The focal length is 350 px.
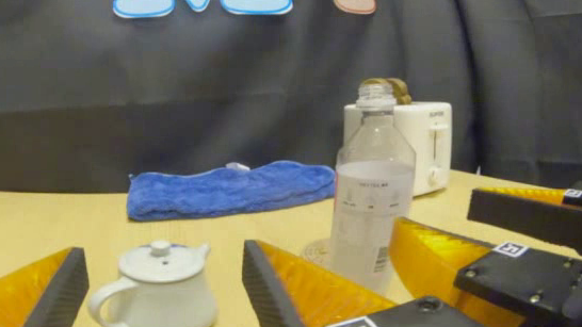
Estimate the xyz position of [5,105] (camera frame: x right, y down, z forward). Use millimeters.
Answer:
(-554, -112, 489)

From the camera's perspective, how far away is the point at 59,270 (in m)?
0.107

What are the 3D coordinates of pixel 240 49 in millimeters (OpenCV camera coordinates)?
(-99, -275, 687)

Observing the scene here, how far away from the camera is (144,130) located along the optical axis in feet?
2.114

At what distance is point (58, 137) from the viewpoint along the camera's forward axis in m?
0.562

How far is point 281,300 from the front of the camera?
0.360ft

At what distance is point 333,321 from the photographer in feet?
0.321

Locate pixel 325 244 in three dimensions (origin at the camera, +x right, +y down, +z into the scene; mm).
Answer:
(52, 119, 440)

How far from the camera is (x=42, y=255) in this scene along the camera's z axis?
33.0cm

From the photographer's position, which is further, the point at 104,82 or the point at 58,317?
the point at 104,82

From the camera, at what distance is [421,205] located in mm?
561

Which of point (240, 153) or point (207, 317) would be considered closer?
point (207, 317)

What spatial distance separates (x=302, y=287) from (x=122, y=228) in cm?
44.0

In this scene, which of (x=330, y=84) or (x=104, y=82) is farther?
(x=330, y=84)

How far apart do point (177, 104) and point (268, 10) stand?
31.6cm

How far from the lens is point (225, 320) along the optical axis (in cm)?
27.8

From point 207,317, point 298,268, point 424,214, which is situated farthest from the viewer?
point 424,214

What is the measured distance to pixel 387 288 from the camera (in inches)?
11.52

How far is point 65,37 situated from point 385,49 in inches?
31.47

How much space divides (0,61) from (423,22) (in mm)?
1126

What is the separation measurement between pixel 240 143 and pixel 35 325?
68.7cm

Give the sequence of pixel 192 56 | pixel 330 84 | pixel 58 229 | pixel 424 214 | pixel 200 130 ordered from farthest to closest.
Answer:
pixel 330 84 → pixel 200 130 → pixel 192 56 → pixel 424 214 → pixel 58 229

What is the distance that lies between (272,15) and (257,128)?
0.290 metres
